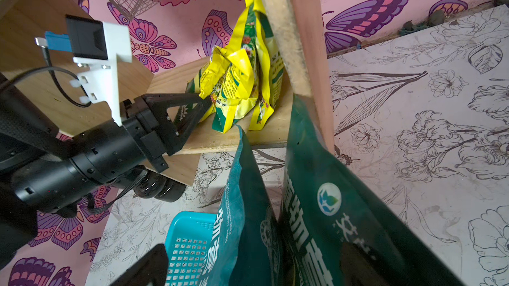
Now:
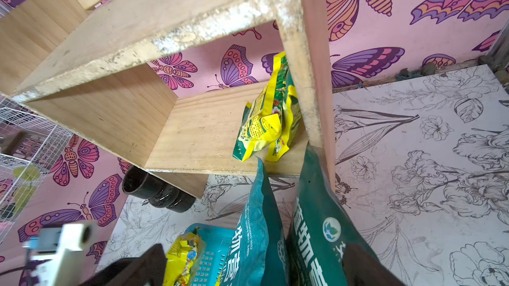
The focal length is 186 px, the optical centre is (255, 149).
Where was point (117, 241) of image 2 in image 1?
[109, 237]
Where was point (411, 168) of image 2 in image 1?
[420, 131]
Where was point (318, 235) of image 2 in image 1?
[312, 209]
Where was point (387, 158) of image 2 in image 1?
[392, 122]
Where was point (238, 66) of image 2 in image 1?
[220, 37]
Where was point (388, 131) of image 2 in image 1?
[392, 93]
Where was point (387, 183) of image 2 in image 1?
[393, 151]
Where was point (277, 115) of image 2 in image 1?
[246, 54]
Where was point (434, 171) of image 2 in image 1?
[446, 132]
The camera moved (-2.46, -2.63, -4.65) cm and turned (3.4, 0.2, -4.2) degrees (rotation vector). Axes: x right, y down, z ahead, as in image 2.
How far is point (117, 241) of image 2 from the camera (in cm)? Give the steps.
In image 1: (109, 237)
Lens distortion: small, but non-square pixels can throw off triangulation
Depth ≈ 63.3 cm
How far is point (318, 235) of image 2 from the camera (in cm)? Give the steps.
In image 1: (312, 209)
Lens distortion: small, but non-square pixels can throw off triangulation
Depth ≈ 17.4 cm
